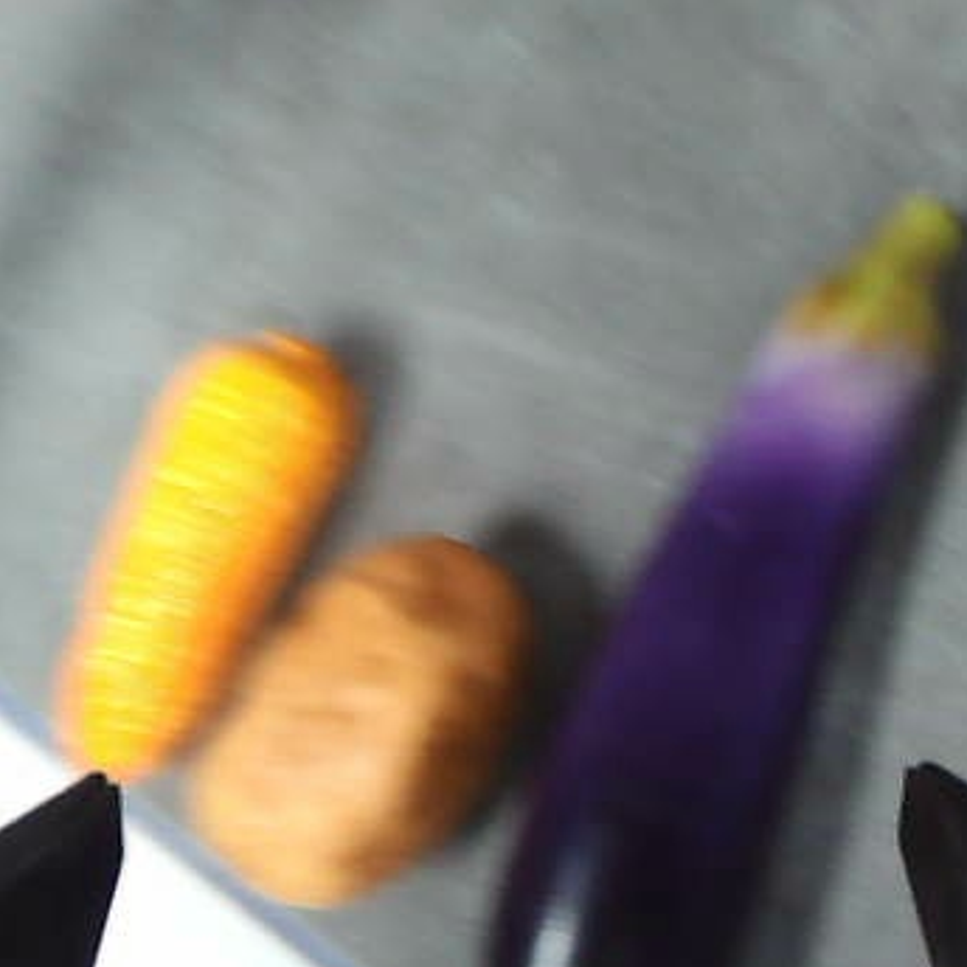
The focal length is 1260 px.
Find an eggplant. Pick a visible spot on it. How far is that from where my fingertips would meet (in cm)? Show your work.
Where the fingertips would meet: at (521, 809), depth ≈ 12.3 cm
Eggplant: at (647, 830), depth ≈ 23.2 cm
Ahead = object depth - fingertip depth = 23.2 - 12.3 = 10.9 cm
Right of the fingertips ≈ 2.4 cm
Down from the fingertips ≈ 3.0 cm
Distance = √(ahead² + right² + down²) = √(10.9² + 2.4² + 3.0²) = 11.6 cm
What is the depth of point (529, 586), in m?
0.32
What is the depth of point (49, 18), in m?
0.48
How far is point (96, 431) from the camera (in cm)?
42.7
